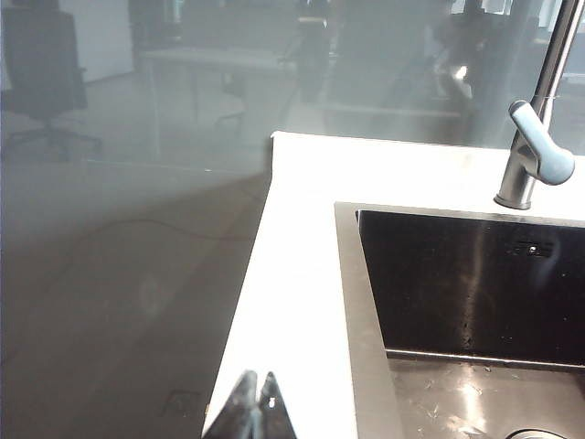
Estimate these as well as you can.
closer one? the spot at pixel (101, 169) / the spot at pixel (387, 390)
The spot at pixel (387, 390)
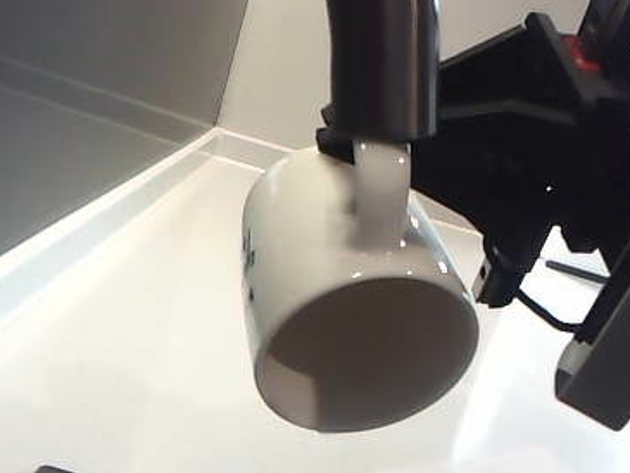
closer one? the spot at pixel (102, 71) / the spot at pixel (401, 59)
The spot at pixel (401, 59)
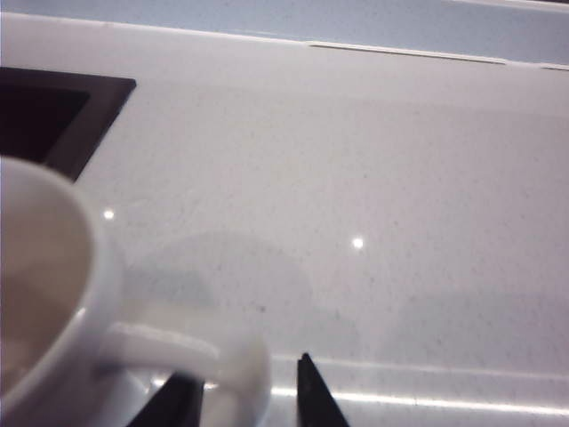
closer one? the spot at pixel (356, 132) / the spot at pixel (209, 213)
The spot at pixel (209, 213)
